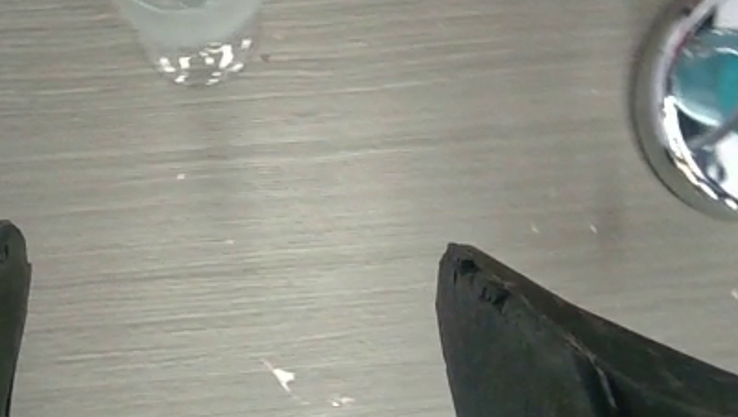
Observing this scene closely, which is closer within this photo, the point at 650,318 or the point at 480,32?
the point at 480,32

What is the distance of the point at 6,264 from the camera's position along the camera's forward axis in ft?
0.416

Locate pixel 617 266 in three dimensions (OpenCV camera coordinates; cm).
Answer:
(14.2, 3.3, 49.3)

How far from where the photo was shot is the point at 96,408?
0.442m

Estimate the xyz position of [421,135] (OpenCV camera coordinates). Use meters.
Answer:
(0.028, -0.042, 0.463)

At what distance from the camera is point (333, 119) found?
0.453 metres

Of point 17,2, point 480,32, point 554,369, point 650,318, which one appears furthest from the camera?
point 650,318

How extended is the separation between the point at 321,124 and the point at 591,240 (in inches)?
6.76

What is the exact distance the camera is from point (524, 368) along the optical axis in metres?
0.108

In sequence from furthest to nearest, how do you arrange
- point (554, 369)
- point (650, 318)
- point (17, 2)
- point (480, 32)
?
point (650, 318) → point (480, 32) → point (17, 2) → point (554, 369)

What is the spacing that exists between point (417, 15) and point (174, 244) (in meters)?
0.189

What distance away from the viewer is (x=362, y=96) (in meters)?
0.455

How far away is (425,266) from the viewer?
47.1 centimetres

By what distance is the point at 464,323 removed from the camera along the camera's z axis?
13.5cm

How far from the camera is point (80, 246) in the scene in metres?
0.431

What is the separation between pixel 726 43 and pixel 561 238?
0.462ft

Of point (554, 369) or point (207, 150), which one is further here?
point (207, 150)

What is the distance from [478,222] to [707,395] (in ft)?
1.292

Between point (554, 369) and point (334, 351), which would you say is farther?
point (334, 351)

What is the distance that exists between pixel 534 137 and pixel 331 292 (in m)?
0.147

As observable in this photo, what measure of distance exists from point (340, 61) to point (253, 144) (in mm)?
68

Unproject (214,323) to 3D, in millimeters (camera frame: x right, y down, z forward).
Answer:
(-88, 65, 450)

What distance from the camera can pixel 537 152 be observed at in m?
0.478
